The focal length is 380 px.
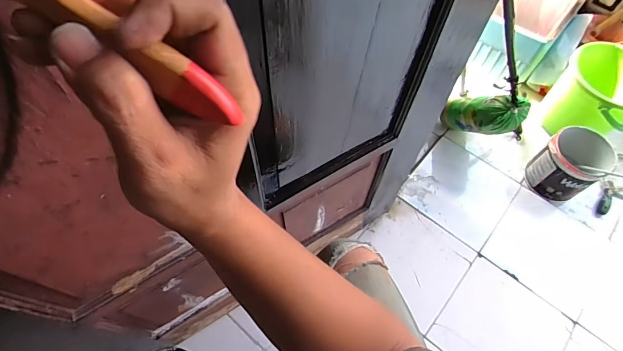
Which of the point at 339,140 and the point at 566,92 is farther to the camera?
the point at 566,92

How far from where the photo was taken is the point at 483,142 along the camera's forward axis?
1.277 m

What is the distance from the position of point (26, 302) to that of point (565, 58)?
62.85 inches

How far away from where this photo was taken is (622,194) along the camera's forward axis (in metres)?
1.284

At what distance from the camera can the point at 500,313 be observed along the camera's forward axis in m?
1.048

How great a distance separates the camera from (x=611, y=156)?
1.070 m

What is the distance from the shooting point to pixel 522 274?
60.12 inches

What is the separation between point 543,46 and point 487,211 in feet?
1.874

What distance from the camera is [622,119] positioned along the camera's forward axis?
1175mm

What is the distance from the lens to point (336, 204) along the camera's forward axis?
826 millimetres

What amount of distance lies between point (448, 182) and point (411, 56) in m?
0.890

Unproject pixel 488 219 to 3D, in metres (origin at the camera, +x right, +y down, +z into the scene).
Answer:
(0.586, 0.145, 1.243)

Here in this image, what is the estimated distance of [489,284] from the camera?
1059 millimetres

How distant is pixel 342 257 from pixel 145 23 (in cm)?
50.0

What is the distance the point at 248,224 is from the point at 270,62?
0.654ft

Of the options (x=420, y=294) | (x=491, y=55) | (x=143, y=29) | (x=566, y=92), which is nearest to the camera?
(x=143, y=29)

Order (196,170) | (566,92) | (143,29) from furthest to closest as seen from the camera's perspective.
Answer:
(566,92) > (196,170) > (143,29)

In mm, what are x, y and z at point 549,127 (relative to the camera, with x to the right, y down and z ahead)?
(844, -171, 1330)

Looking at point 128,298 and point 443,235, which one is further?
point 443,235

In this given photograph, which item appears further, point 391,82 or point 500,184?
point 500,184

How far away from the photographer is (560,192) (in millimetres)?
1155

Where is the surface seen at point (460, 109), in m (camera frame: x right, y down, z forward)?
(0.473, -0.209, 1.187)

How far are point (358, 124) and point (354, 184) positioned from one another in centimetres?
23.5
